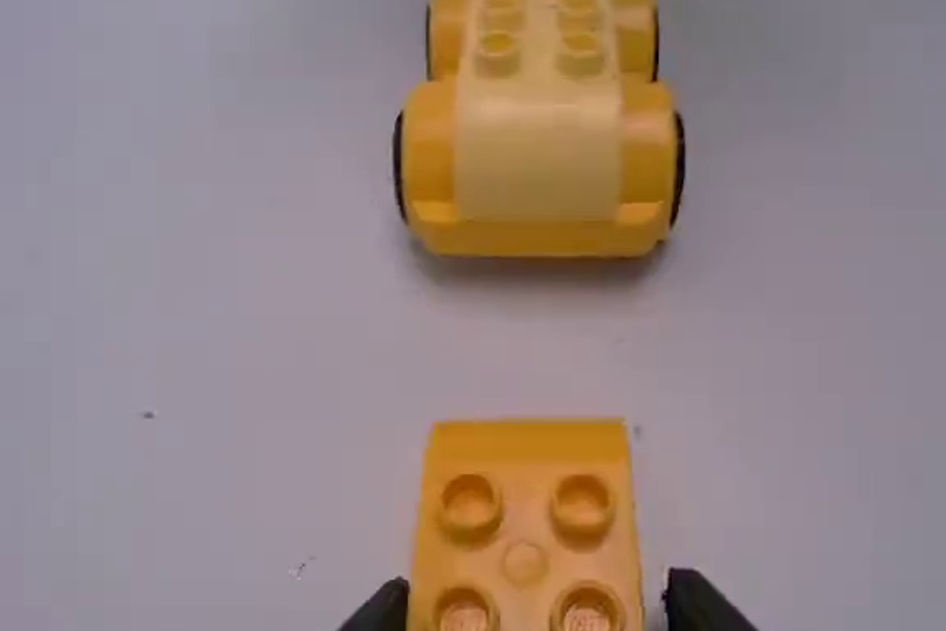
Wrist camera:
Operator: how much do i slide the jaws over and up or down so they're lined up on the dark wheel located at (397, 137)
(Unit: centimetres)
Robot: 3.1 cm to the left and 5.8 cm up.
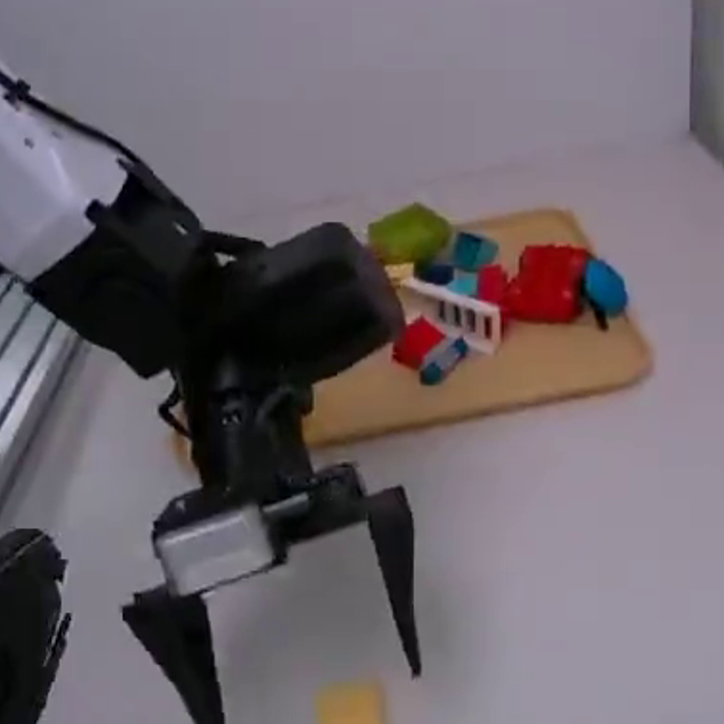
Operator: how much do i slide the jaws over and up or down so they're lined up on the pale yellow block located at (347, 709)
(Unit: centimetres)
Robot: 3.9 cm to the left and 31.0 cm down.
